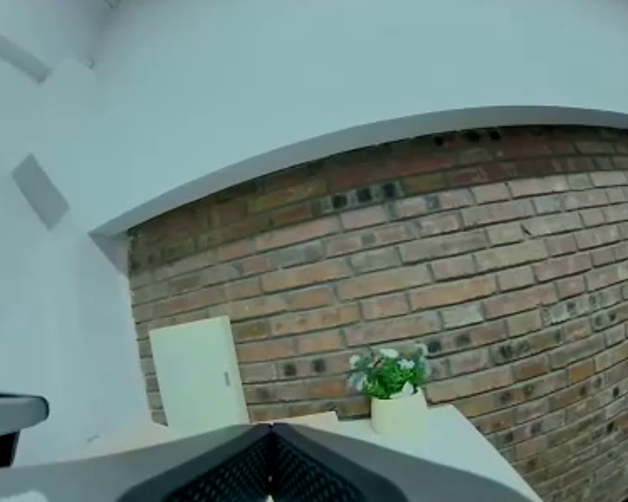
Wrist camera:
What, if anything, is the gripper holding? The gripper does not appear to be holding anything.
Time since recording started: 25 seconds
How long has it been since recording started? 25 seconds
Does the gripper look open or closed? The gripper looks closed, with its two dark fingers meeting in the middle.
Determine whether the brick wall at pixel x=471, y=262 is located at a distance greater than 10 inches from the camera. Yes or no? yes
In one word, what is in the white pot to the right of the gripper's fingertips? Plant
The spot at x=232, y=83 nearer to the lens than the spot at x=459, y=104? Yes or no? no
What's the distance to the spot at x=98, y=220 from the camera position in inches? Just the number. 24.3
